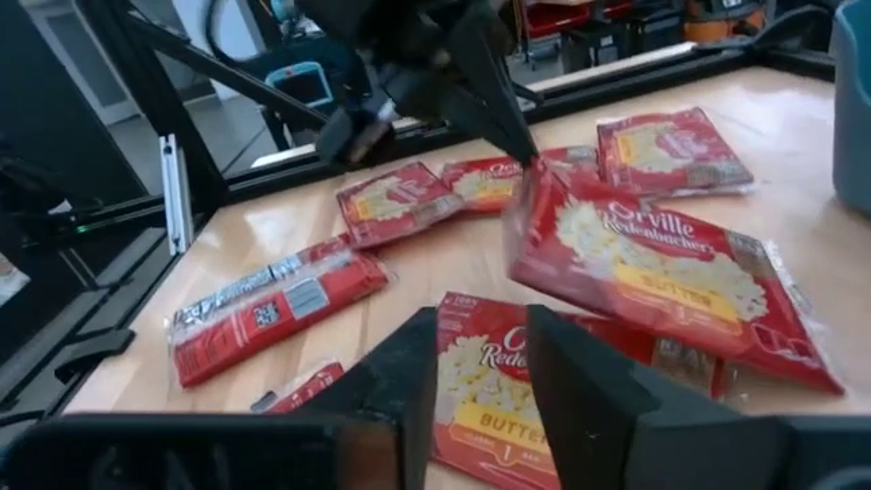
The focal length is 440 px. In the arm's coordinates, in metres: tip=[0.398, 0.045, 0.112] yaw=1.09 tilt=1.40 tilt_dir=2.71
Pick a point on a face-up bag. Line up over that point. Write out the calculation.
Face-up bag: at (497, 395)
Going straight down, the gripper lands: below the image
Error right in the image ≈ -0.011 m
Error up in the image ≈ 0.064 m
Image right, in the arm's axes = (cos(yaw), sin(yaw)) = (cos(1.09), sin(1.09)) = (0.462, 0.887)
Image up, in the arm's axes = (-sin(yaw), cos(yaw)) = (-0.887, 0.462)
Move = error right × image right + error up × image up = -0.011 × (0.462, 0.887) + 0.064 × (-0.887, 0.462) = (-0.062, 0.020) m
Target = tip + move = (0.398, 0.045) + (-0.062, 0.020) = (0.336, 0.065) m
Length of the move = √((-0.062)² + 0.020²) = 0.065 m
Lined up before moving (within 0.02 m)? 0.065 ≥ 0.02, so no
